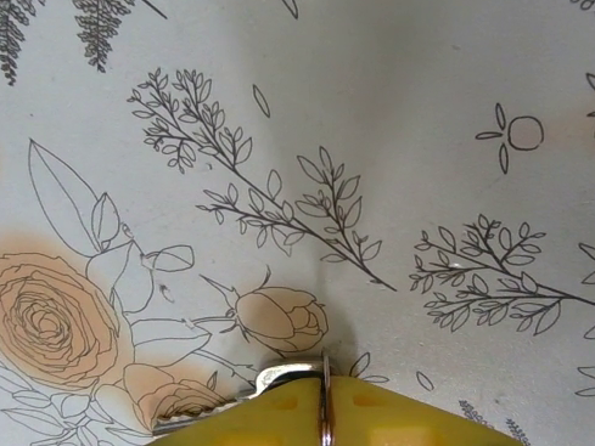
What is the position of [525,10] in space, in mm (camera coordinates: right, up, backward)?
(34, 31, -68)

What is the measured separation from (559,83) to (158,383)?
0.337ft

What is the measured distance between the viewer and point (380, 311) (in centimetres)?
9.2

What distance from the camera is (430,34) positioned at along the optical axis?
0.236 ft

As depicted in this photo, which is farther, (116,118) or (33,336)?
(33,336)

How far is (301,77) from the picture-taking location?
79 millimetres

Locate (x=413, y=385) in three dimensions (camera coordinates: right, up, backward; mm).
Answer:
(24, -34, -97)

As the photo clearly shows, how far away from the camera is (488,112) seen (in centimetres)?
7.4

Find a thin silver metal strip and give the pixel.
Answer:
(202, 415)

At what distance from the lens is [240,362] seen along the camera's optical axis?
0.344ft

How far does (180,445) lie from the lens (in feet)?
0.22

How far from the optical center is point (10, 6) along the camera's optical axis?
0.09 metres

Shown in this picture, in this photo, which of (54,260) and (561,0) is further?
(54,260)

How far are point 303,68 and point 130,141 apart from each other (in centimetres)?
3.6

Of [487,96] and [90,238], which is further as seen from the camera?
[90,238]

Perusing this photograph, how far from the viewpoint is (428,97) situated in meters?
0.07

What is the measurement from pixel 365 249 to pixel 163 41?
0.05m
